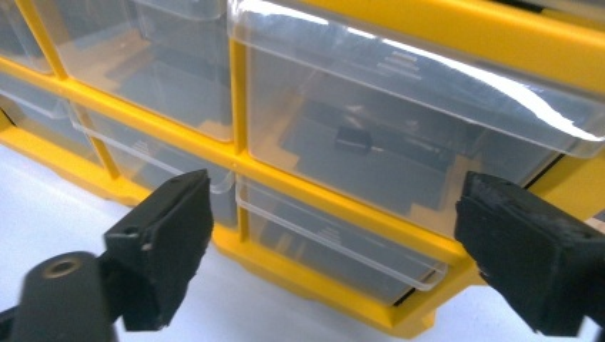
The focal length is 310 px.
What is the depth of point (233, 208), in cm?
20.9
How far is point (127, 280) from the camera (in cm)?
6.4
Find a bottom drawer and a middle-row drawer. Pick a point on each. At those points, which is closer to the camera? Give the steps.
Bottom drawer: pixel (378, 267), depth ≈ 15.8 cm
Middle-row drawer: pixel (150, 160), depth ≈ 18.6 cm
Compare the depths: 15.8 < 18.6
Closer: bottom drawer
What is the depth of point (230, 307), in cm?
22.4
